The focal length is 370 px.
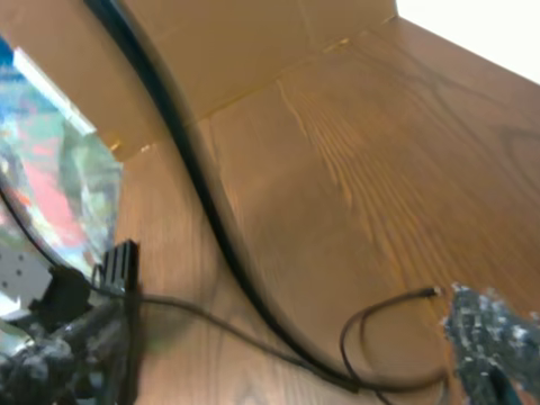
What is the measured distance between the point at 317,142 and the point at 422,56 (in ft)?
0.951

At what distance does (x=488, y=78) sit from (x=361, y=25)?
39.8 centimetres

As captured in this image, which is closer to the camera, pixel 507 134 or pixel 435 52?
pixel 507 134

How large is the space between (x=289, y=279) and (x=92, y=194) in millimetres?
766

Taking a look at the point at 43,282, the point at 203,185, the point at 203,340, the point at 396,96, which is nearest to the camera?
the point at 43,282

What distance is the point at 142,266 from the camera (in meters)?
0.665

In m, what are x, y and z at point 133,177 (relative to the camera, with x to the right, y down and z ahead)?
(-0.334, -0.062, 0.900)

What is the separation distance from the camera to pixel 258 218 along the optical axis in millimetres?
620

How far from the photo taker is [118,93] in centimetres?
87.5

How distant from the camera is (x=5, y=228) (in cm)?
105.7

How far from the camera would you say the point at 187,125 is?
0.961 m

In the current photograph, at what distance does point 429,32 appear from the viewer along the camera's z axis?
0.786m

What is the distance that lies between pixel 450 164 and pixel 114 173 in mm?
855

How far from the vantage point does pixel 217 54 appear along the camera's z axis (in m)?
0.864

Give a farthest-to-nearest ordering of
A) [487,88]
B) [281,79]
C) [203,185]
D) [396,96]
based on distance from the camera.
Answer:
[281,79] > [203,185] > [396,96] > [487,88]

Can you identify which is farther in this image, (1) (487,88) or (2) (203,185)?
(2) (203,185)

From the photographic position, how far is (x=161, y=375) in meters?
0.498

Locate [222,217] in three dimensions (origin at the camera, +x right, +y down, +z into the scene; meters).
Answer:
(-0.085, 0.027, 0.661)

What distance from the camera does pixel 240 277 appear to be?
552 mm

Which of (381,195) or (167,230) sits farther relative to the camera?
(167,230)

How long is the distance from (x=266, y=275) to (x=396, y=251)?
187mm

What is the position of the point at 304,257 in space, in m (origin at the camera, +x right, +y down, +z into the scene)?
(0.050, 0.079, 0.527)

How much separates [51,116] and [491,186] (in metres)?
0.934
